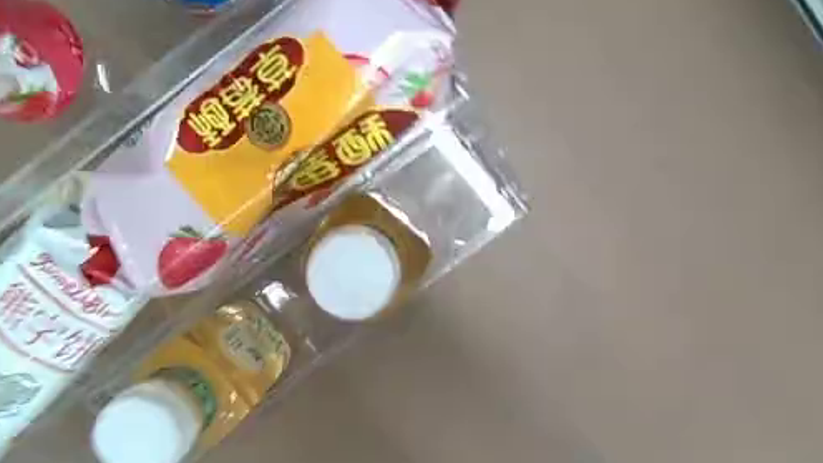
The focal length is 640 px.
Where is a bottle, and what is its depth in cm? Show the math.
Pixel: (199, 385)
Edges: (153, 355), (226, 435)
Size in the image = sqrt((226 - 153)^2 + (435 - 355)^2) = 108 px
True size: about 5.7 cm
Depth = focal length * true size / size in the image = 640 * 5.7 / 108 = 33.8 cm
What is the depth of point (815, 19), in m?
0.426
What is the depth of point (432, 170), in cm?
42.7
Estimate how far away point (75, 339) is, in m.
0.271
